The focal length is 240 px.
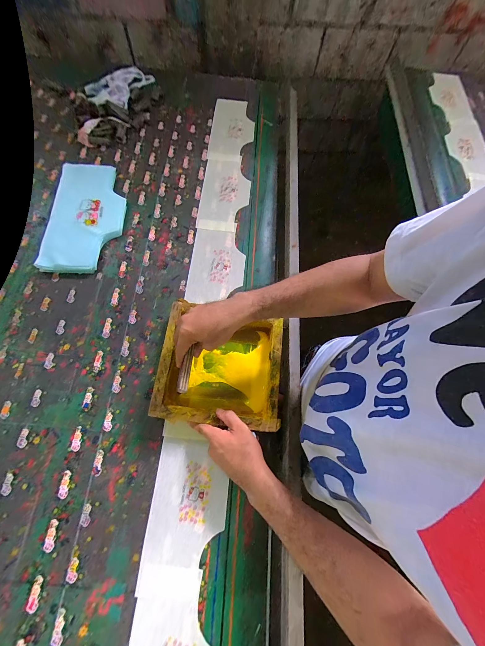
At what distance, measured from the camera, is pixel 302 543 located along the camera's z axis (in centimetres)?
33.0

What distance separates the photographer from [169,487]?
45.3 cm

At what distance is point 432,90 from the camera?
94.0 centimetres

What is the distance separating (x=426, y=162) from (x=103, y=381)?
1142 millimetres

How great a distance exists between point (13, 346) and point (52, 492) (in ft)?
1.050

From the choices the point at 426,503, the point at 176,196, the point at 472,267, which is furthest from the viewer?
the point at 176,196

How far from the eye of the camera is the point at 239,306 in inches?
15.24

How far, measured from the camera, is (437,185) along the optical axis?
75.2cm

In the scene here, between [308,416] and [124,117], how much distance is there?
1.055 m

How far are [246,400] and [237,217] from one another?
1.633ft

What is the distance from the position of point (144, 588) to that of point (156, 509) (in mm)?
114

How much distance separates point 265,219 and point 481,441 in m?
0.656

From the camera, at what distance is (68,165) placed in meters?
0.720

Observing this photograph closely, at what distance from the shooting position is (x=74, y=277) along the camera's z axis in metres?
0.603

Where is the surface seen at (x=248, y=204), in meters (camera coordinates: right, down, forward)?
(0.017, -0.344, 0.694)

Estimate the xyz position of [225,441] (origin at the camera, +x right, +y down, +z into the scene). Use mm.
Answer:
(-30, 204, 413)

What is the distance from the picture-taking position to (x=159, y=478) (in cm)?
46.0

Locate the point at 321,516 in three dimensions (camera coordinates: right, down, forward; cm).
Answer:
(11.8, 29.0, 35.8)

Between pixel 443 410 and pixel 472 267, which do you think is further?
pixel 472 267

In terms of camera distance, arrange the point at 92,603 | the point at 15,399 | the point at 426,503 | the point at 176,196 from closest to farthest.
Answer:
1. the point at 426,503
2. the point at 92,603
3. the point at 15,399
4. the point at 176,196

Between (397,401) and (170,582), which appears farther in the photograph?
(170,582)

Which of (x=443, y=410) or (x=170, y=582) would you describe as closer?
(x=443, y=410)

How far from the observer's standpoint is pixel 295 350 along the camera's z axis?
1.825 ft
